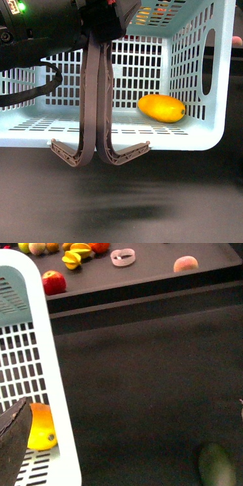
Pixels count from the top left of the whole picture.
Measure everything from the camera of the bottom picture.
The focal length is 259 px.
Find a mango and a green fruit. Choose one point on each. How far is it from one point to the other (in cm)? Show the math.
Mango: at (41, 428), depth ≈ 36.8 cm
Green fruit: at (218, 469), depth ≈ 42.8 cm
Offset across the image ≈ 29.3 cm
Depth offset = 42.8 - 36.8 = 6.0 cm
Distance = sqrt(offset across the image^2 + depth offset^2) = sqrt(29.3^2 + 6.0^2) = 29.9 cm
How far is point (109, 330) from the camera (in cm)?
78.5
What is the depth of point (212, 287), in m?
0.732
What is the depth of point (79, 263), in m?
1.093
